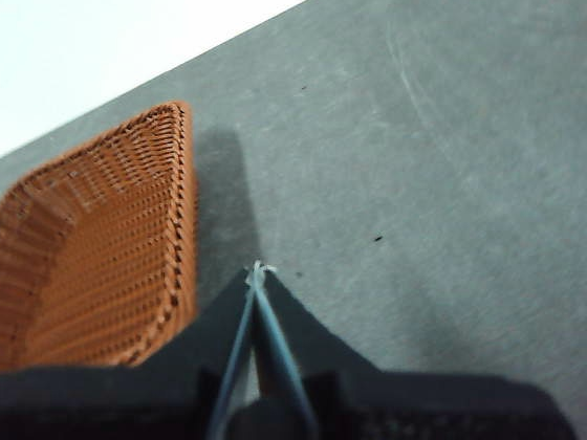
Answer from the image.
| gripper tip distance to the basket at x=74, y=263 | 303 mm. |
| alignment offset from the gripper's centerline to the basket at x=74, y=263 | Left by 152 mm and down by 128 mm. |
